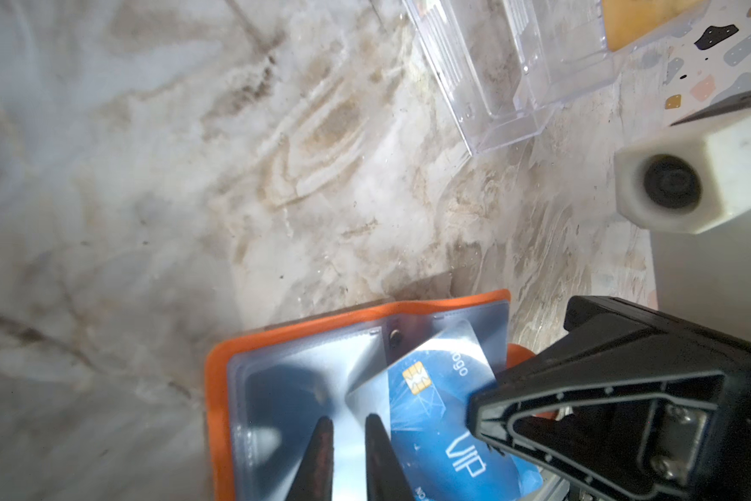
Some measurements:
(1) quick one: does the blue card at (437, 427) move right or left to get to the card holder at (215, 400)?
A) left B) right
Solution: A
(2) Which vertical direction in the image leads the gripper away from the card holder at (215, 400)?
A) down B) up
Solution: A
